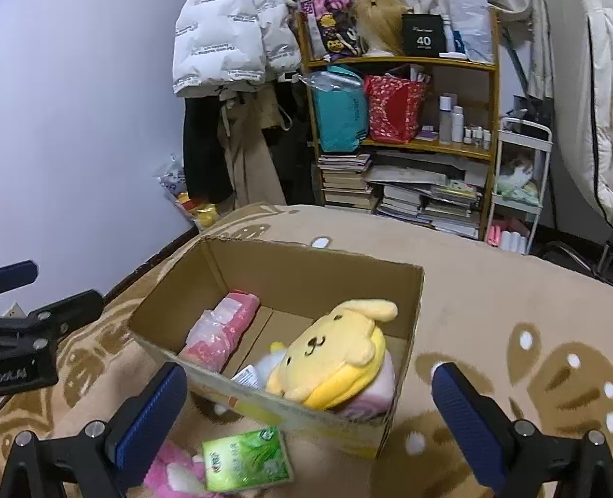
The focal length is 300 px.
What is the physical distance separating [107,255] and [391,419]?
1271 millimetres

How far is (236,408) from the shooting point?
242mm

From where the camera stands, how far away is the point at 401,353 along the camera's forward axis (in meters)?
0.291

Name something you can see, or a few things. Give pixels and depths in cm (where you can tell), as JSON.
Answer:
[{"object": "wooden bookshelf", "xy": [439, 147], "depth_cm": 94.2}, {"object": "short-pile tan rug", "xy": [479, 308], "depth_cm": 33.6}, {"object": "round-faced yellow plush dog", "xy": [335, 355], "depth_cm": 18.1}, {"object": "open corrugated cardboard box", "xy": [284, 340]}, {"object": "flat glossy green tissue pack", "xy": [245, 459], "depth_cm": 19.9}, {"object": "shaggy pink plush toy", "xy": [188, 496], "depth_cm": 15.4}]

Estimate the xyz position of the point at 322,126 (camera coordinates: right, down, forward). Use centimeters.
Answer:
(5.6, -45.4, 103.7)

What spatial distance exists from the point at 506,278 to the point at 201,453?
459 mm

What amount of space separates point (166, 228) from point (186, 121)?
1.693 feet

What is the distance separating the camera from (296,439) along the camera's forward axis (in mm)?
237

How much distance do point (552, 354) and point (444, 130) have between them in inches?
36.95

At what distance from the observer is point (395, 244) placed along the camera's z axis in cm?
47.5

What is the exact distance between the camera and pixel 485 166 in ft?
3.012

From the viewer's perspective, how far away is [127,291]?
489mm

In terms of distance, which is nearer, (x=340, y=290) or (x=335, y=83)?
(x=340, y=290)

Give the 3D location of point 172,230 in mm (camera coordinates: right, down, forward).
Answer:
(-638, -97, 1323)

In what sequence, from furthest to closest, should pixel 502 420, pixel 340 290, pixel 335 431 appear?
pixel 340 290 → pixel 335 431 → pixel 502 420

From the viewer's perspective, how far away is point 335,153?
111.7 cm

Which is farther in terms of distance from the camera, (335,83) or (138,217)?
(138,217)

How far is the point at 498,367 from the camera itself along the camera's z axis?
0.847 feet
